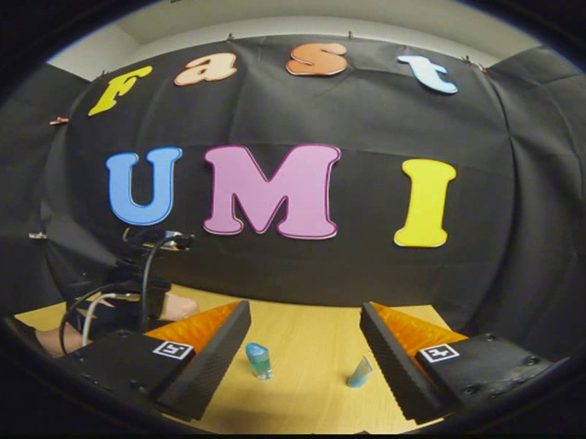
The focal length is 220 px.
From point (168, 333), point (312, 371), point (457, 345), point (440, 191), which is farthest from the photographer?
point (440, 191)

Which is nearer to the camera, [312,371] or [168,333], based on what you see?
[168,333]

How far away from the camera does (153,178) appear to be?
0.59 m

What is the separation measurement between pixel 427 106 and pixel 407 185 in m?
0.29

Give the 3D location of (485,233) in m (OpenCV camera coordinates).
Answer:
(0.629, 0.040, 0.498)

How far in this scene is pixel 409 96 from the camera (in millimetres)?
446

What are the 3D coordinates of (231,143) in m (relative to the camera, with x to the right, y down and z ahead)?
(-0.165, -0.230, 0.534)

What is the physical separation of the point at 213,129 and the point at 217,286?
0.55 metres

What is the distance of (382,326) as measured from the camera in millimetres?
99

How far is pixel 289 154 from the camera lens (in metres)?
0.52

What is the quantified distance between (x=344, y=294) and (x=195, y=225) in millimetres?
506

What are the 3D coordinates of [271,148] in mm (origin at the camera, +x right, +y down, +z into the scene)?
(-56, -202, 522)

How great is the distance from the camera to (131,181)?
61.2 centimetres

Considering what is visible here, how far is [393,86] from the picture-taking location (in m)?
0.45

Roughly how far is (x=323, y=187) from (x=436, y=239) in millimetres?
367

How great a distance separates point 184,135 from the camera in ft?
1.81

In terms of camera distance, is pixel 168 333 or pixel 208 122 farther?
pixel 208 122

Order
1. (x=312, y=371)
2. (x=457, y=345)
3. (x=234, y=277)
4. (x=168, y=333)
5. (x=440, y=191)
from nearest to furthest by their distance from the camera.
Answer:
(x=457, y=345)
(x=168, y=333)
(x=312, y=371)
(x=440, y=191)
(x=234, y=277)

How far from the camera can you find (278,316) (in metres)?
0.61

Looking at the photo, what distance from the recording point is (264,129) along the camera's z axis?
516 mm

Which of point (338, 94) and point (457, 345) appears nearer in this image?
point (457, 345)

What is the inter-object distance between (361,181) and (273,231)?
0.27 meters

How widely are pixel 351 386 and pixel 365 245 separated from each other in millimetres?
412
